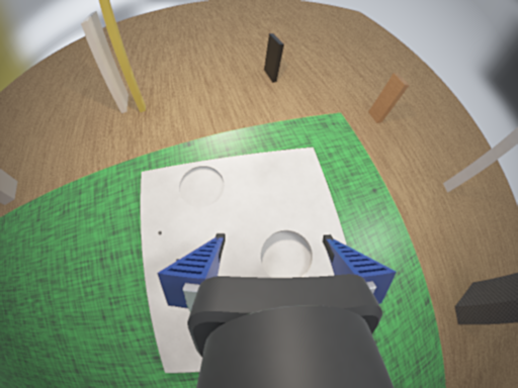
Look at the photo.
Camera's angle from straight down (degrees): 24
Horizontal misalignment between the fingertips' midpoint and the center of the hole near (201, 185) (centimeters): 9.4
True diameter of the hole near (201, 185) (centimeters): 5.0
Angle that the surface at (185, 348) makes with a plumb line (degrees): 90
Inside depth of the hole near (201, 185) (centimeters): 0.3
